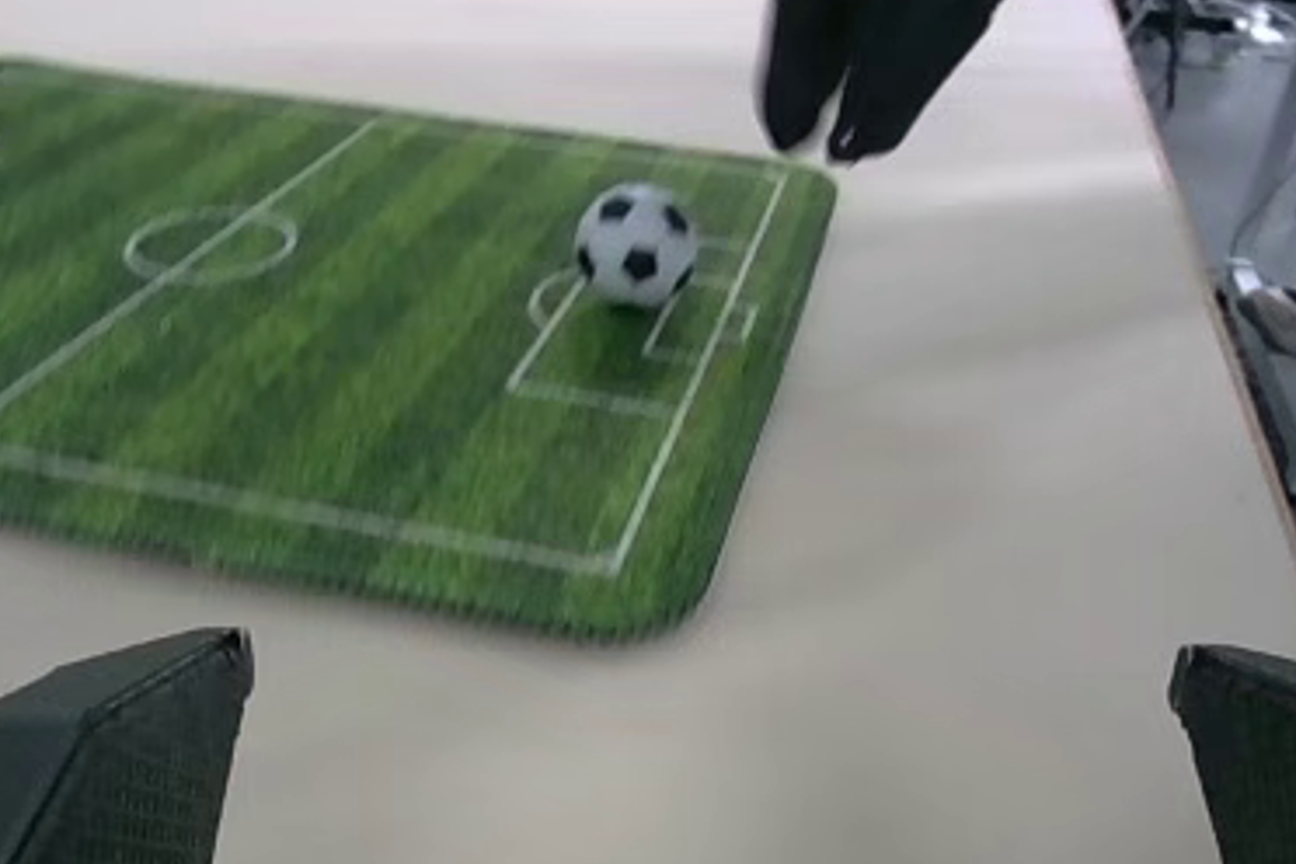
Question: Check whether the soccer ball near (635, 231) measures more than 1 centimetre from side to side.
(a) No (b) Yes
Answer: b

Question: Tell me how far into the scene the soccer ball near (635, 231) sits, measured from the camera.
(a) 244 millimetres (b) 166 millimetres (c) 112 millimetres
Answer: a

